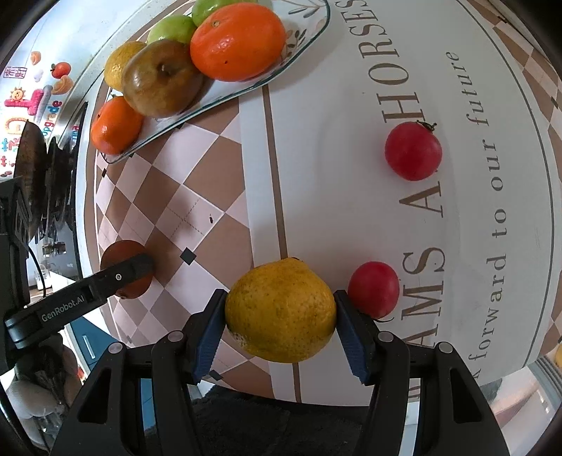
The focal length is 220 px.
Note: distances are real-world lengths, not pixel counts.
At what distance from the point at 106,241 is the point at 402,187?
1.072 feet

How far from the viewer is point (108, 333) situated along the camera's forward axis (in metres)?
0.270

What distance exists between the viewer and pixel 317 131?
0.399 feet

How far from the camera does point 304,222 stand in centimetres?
13.1

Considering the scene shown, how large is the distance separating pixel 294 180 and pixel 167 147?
0.126 metres

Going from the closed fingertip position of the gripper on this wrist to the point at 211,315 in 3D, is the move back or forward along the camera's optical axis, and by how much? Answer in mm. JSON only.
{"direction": "back", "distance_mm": 42}

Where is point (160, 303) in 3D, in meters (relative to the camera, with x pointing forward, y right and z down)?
(0.189, -0.121, 0.066)

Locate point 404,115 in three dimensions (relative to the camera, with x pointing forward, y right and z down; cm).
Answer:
(10.1, 7.6, -7.5)

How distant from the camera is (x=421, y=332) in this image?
0.110 meters

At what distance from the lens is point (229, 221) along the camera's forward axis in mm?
150

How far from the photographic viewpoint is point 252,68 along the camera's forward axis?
0.329 feet

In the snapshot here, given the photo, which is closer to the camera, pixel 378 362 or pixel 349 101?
pixel 378 362

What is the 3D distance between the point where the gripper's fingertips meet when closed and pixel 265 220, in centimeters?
5.0

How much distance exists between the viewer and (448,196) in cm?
9.8

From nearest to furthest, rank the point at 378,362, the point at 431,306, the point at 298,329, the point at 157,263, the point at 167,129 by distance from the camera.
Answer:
1. the point at 378,362
2. the point at 298,329
3. the point at 431,306
4. the point at 167,129
5. the point at 157,263

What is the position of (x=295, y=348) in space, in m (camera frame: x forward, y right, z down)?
(0.088, 0.007, 0.049)

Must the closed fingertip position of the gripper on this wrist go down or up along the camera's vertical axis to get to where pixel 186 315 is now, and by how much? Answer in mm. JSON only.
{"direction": "down", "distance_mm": 34}

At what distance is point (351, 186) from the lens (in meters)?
0.119

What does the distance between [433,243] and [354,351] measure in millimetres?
80

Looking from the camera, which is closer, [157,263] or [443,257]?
[443,257]

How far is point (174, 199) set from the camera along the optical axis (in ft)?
0.549

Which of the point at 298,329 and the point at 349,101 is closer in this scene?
the point at 298,329

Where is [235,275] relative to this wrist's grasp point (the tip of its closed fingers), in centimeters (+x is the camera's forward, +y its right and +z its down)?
(2.3, -3.3, -1.0)

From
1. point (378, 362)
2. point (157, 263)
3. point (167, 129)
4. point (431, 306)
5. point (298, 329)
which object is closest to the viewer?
point (378, 362)

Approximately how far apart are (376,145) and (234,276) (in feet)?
0.423

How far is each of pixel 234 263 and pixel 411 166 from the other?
0.420 feet

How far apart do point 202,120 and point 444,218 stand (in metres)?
0.188
